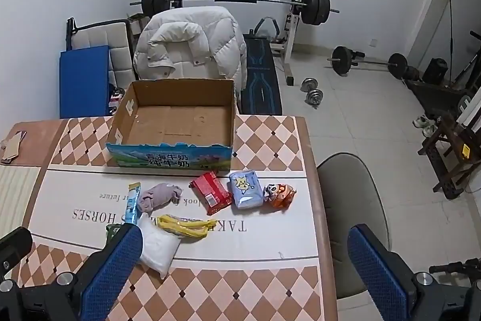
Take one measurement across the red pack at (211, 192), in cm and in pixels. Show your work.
Physical span ~ 9.8 cm
Edge pixels: (201, 175), (221, 208)
Span in pixels = sqrt((221 - 201)**2 + (208 - 175)**2) = 39 px
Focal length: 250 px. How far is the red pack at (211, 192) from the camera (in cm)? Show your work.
Distance from the camera = focal length * physical span / span in pixels = 250 * 9.8 / 39 = 62.8 cm
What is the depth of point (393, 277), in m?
0.073
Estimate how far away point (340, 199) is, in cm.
63.6
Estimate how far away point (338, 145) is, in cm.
172.0
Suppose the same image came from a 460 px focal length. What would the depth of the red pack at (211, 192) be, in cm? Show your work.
Distance from the camera = focal length * physical span / span in pixels = 460 * 9.8 / 39 = 115.6 cm
